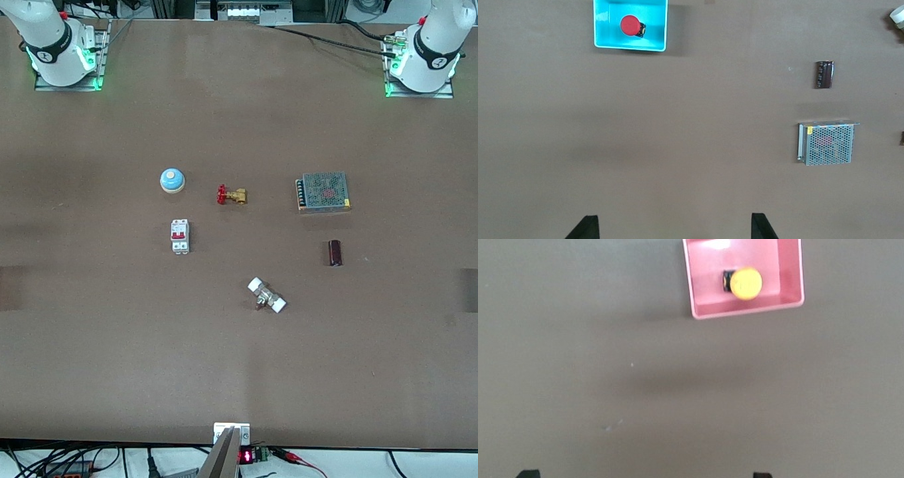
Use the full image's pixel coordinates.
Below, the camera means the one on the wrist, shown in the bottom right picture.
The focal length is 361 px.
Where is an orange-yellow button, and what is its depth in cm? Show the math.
Location: (746, 283)
Edges: (729, 283), (762, 283)
Apparent size = 762 - 729 = 33 px
Actual size ≈ 4.0 cm
Distance from the camera = focal length · actual size / apparent size = 361 · 4.0 / 33 = 43.8 cm
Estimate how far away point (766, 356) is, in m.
0.548
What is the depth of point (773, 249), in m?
0.510
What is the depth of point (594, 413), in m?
0.562
